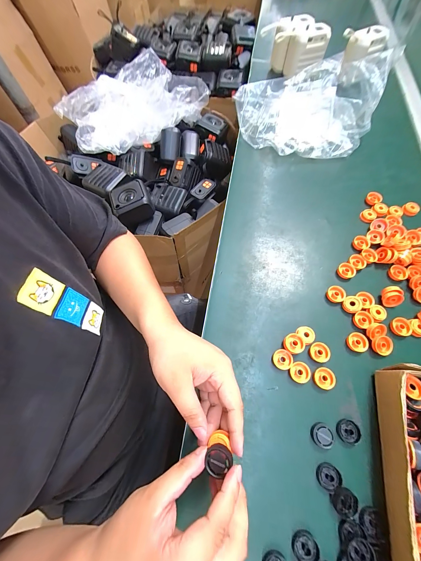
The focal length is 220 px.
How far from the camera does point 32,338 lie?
0.216 meters

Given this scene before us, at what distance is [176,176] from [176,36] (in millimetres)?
681

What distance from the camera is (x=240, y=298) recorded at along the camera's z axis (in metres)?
0.346

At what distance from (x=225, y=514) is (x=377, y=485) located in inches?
7.69

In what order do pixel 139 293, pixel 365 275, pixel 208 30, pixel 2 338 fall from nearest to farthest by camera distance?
pixel 2 338 → pixel 139 293 → pixel 365 275 → pixel 208 30

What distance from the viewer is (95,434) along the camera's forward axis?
0.991 feet

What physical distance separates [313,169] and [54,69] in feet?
7.412

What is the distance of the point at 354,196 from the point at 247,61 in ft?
2.077

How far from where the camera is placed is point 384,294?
329 millimetres

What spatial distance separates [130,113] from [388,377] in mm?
854

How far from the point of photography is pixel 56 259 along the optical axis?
0.236m

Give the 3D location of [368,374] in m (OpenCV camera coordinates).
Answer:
(0.212, 0.126, 0.298)

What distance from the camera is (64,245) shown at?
0.810 ft

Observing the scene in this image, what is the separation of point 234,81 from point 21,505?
1.028 m

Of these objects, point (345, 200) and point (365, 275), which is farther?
point (345, 200)

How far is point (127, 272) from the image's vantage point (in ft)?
1.014

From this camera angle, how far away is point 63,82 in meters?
1.701

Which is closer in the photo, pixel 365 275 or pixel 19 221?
pixel 19 221

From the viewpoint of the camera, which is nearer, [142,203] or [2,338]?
[2,338]

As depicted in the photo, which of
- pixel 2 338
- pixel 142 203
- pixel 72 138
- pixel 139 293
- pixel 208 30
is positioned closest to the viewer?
pixel 2 338

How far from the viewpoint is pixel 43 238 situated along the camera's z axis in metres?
0.221

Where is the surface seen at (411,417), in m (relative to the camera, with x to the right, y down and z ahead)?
(0.229, 0.156, 0.252)

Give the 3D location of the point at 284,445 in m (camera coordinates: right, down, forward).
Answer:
(0.089, 0.198, 0.266)
